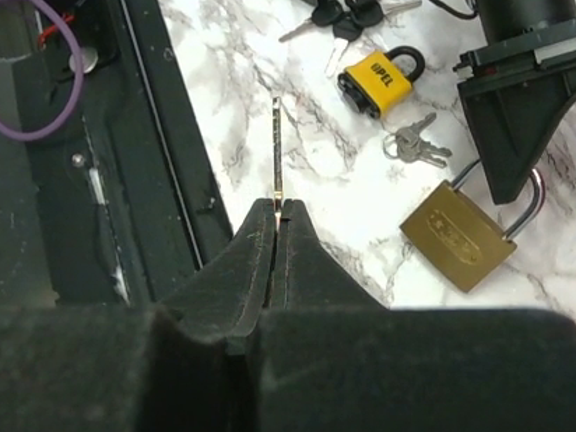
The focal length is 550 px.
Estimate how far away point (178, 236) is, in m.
0.46
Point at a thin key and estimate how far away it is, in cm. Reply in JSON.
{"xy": [330, 13], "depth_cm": 48.8}
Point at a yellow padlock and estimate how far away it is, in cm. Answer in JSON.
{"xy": [373, 85], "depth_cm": 43.5}
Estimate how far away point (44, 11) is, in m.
0.52
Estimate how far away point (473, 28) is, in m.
0.47
